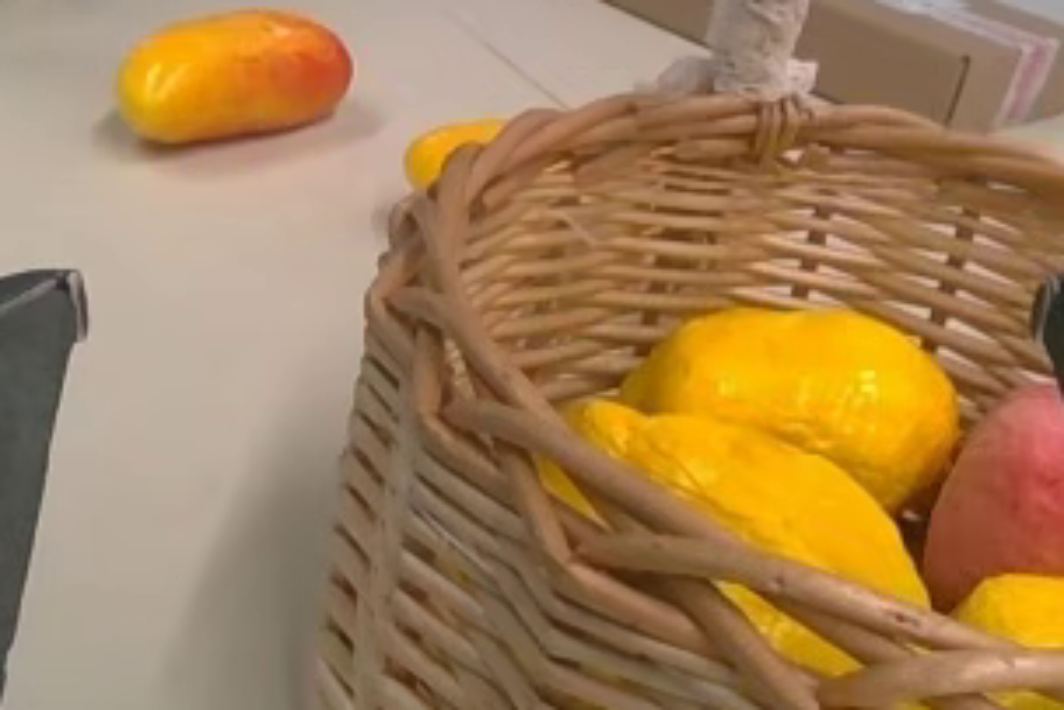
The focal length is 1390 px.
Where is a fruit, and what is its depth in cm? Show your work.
Location: (838, 386)
Edges: (677, 330), (953, 443)
Span in pixels = sqrt((953 - 677)^2 + (443 - 330)^2) = 298 px
Actual span ≈ 6.6 cm
Depth = focal length * actual span / span in pixels = 1390 * 6.6 / 298 = 30.8 cm
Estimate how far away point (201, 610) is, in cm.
28.6
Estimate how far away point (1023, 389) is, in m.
0.310
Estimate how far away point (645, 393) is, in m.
0.316
